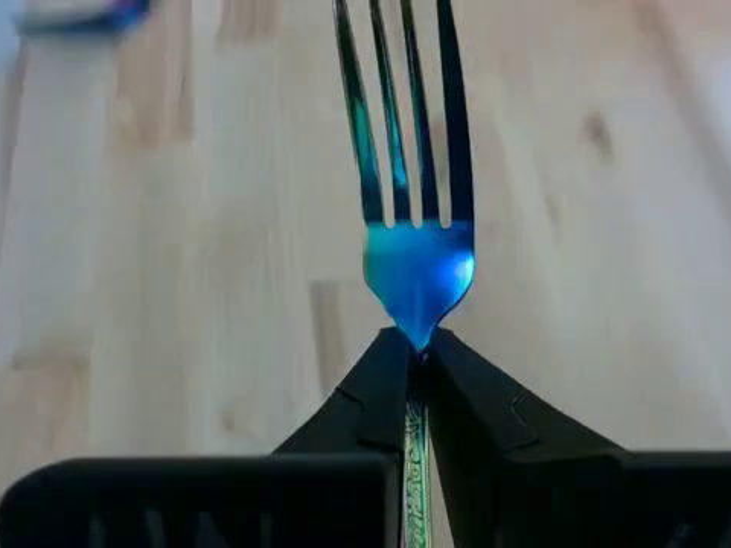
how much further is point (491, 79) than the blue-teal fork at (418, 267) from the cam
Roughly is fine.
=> About 114 millimetres.
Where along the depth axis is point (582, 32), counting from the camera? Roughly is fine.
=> About 224 millimetres.
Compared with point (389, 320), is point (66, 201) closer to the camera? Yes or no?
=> No.
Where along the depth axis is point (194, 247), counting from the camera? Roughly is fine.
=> About 207 millimetres.
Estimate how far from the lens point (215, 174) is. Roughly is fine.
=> About 218 millimetres.
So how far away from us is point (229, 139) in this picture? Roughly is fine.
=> About 224 millimetres.
